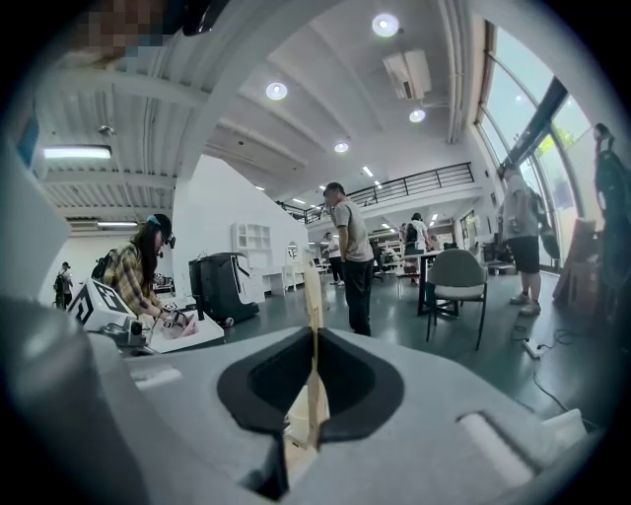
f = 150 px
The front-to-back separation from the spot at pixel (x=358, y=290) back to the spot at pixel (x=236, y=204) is 6.7ft.
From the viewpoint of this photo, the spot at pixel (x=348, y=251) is 4.3ft away.
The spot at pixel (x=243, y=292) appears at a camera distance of 6.9ft.
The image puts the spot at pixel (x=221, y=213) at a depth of 9.8ft.
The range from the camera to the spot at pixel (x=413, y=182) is 15.8ft.
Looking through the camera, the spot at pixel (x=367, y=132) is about 16.9ft away.
